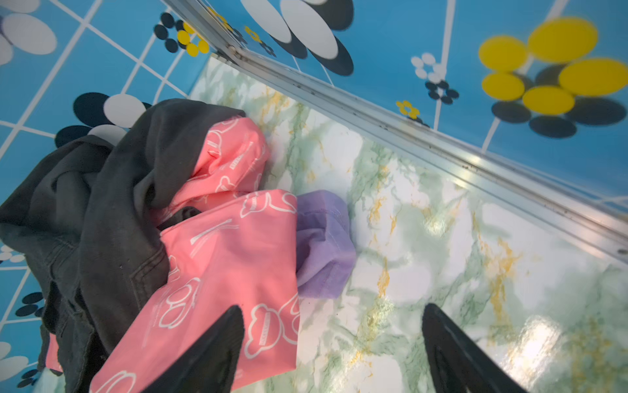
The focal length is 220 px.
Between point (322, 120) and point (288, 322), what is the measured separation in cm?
21.8

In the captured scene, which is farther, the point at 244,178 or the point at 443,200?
the point at 244,178

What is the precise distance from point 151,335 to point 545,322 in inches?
12.57

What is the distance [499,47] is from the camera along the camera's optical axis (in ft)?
0.466

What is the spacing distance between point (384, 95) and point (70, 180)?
17.34 inches

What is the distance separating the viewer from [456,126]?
0.242 metres

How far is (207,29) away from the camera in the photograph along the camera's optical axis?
395mm

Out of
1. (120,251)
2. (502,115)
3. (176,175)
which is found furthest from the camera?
(176,175)

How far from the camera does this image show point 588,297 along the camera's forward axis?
170mm

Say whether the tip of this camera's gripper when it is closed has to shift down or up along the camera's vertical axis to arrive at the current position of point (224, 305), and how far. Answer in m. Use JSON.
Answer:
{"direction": "down", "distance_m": 0.025}

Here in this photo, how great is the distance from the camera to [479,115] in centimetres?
20.7

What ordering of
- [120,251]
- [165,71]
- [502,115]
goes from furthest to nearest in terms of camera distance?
[165,71], [120,251], [502,115]

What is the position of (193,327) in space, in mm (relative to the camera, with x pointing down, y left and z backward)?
(87, 92, -148)

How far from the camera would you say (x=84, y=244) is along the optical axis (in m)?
0.209

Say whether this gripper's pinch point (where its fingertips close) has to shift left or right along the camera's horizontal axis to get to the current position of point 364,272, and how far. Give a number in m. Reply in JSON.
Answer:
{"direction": "right", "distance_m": 0.038}

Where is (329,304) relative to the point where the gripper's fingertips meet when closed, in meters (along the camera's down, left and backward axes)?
(0.068, 0.000, -0.150)

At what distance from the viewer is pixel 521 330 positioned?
18.2 cm

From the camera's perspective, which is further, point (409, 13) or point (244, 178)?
point (244, 178)

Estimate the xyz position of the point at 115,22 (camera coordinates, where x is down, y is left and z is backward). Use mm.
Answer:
(-234, 322, -328)

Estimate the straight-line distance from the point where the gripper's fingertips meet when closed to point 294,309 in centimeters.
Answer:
10.1

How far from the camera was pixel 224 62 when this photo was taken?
0.426 metres

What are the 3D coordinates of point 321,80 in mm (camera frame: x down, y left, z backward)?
(-166, 14, -353)

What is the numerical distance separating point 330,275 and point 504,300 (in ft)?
0.508

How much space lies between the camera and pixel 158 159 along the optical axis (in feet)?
0.813

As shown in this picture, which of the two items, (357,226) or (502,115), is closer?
(502,115)

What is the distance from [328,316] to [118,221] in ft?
0.770

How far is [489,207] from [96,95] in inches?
22.13
